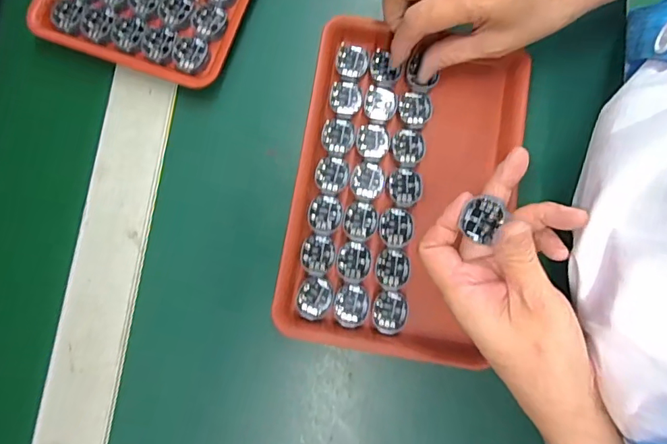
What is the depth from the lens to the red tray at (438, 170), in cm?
34.7
